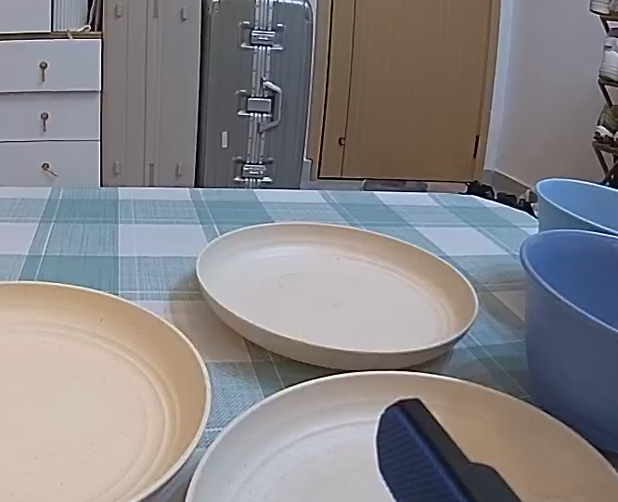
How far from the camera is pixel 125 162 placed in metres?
2.060

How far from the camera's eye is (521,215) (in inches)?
33.51

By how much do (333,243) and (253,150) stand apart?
1687 millimetres

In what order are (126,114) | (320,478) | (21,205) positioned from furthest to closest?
(126,114)
(21,205)
(320,478)

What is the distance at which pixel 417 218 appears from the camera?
29.99 inches

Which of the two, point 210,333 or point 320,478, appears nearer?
point 320,478

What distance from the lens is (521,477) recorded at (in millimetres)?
290

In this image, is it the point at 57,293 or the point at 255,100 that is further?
the point at 255,100

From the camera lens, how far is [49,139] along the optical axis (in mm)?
1917

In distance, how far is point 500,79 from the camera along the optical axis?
122.01 inches

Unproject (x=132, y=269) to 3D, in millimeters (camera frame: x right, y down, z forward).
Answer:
(-163, 17, 508)

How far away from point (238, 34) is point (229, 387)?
6.154ft

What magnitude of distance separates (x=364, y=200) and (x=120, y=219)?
0.353 metres

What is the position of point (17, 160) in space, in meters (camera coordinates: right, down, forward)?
(-1.080, -0.347, 1.911)

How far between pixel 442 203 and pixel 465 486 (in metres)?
0.790

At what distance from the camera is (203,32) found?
1975mm

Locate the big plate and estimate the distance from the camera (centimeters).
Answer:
(8, 409), 28.6 centimeters

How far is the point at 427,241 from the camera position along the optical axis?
68.3 cm
